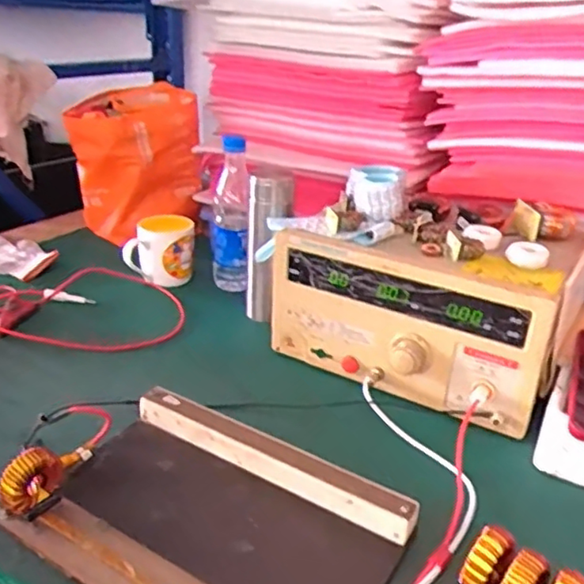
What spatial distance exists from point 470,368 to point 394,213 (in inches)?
8.26

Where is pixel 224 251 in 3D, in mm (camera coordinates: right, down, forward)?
(-100, -60, 908)

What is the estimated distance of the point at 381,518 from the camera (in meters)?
0.51

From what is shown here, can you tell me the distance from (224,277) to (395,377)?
348 millimetres

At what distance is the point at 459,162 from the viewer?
0.83 metres

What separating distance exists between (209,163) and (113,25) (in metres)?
0.33

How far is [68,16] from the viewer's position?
1.07 metres

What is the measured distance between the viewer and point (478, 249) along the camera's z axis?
26.25 inches

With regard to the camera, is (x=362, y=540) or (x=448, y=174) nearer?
(x=362, y=540)

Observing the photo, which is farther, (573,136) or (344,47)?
(344,47)

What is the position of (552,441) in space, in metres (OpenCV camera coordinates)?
(0.246, 0.141, 0.582)

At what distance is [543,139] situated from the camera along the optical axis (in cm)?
81.5

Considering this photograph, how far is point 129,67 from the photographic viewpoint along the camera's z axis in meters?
1.13

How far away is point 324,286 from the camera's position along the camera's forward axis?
2.324 ft

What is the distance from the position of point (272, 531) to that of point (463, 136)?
0.60m

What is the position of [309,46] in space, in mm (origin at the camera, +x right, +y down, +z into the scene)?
(27, -388, 975)

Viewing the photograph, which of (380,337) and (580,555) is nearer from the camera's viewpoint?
(580,555)

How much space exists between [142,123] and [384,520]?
69.8cm

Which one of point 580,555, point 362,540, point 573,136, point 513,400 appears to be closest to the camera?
point 362,540

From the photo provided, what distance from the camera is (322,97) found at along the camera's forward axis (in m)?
0.96

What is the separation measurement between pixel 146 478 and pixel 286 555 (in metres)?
0.16

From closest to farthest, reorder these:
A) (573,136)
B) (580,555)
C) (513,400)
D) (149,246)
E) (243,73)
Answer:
(580,555) → (513,400) → (573,136) → (149,246) → (243,73)

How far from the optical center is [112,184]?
3.283 feet
